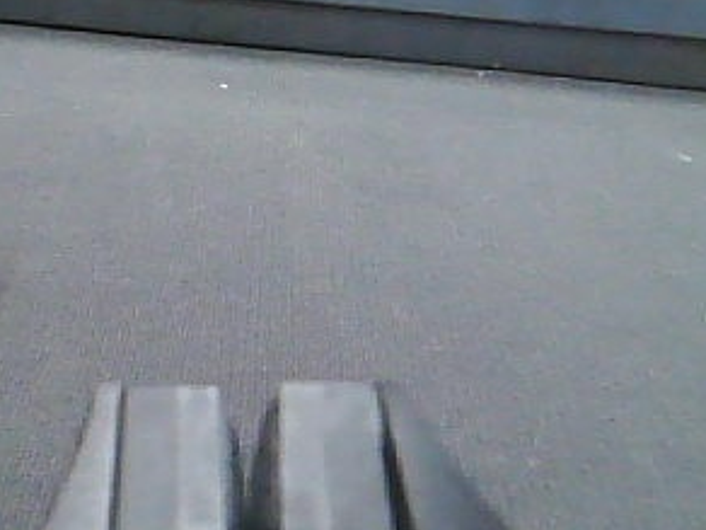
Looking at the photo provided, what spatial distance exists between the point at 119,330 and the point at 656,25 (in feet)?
2.081

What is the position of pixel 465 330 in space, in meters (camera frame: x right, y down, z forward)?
(0.049, 0.028, 0.534)

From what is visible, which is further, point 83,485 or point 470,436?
point 470,436

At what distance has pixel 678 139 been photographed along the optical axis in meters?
0.833

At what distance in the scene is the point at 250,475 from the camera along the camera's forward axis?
0.098 metres

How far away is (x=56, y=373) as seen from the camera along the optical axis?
1.502ft

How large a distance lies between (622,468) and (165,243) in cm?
24.3

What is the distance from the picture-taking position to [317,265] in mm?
579

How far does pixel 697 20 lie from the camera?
0.980m

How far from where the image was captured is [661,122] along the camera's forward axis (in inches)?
34.25

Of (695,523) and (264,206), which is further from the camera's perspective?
(264,206)

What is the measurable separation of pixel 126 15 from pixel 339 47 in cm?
18.0

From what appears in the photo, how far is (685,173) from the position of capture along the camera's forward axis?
29.96 inches

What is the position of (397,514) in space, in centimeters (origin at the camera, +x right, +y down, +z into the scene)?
(0.3, 1.9, 9.3)

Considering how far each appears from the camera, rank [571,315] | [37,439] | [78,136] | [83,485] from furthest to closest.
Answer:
[78,136]
[571,315]
[37,439]
[83,485]

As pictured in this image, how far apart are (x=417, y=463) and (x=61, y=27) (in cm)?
95.5

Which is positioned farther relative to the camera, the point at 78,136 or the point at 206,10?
the point at 206,10

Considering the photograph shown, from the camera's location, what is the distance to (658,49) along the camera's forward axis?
99.3 centimetres

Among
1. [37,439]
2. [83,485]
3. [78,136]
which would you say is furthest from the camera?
[78,136]

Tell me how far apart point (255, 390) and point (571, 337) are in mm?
151

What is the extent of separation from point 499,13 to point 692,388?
0.535 meters

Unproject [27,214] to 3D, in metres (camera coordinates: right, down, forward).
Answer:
(-0.164, -0.025, 0.595)

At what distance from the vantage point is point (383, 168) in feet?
2.341
